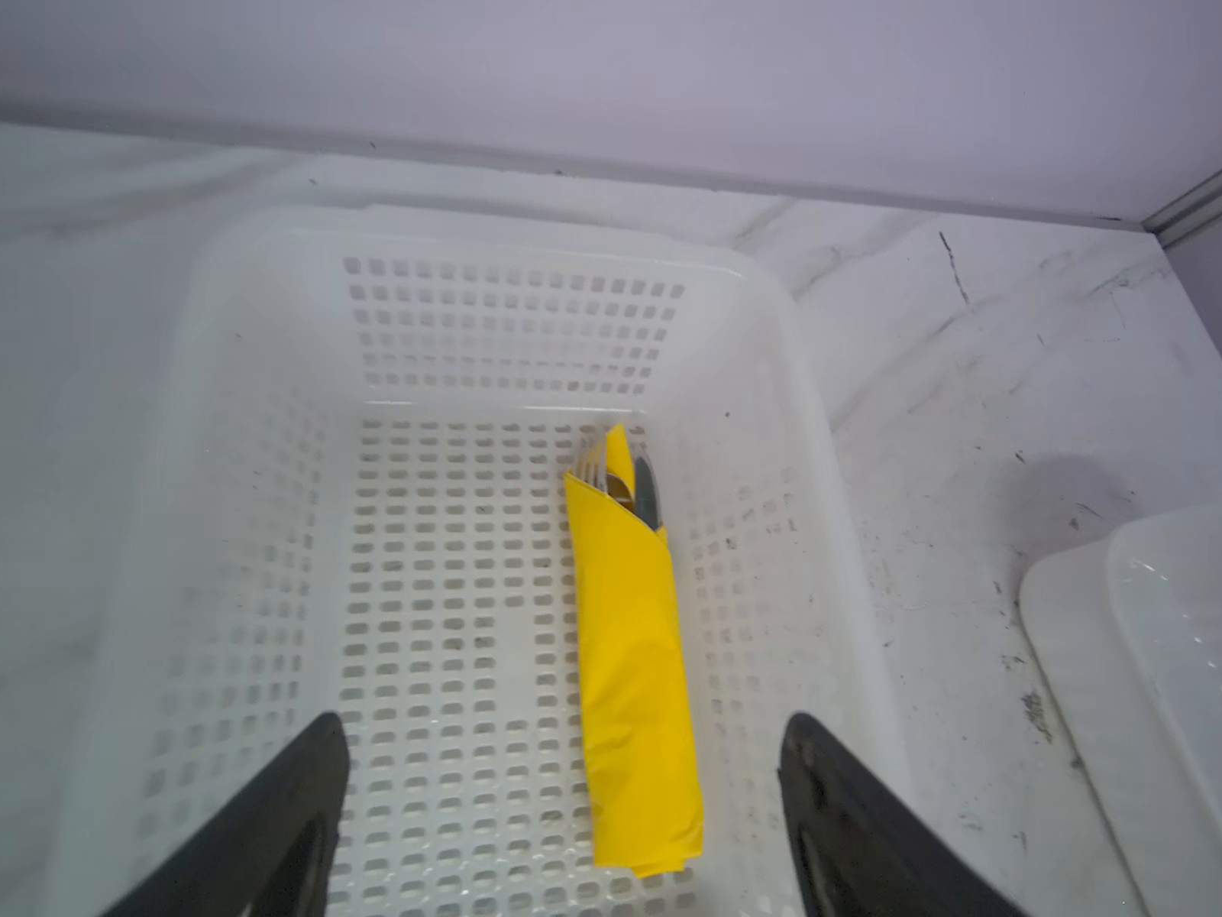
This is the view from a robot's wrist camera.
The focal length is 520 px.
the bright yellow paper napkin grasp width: 54 mm
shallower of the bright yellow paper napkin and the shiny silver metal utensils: The bright yellow paper napkin
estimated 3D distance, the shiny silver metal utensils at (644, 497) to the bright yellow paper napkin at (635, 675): 93 mm
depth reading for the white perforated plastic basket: 273 mm
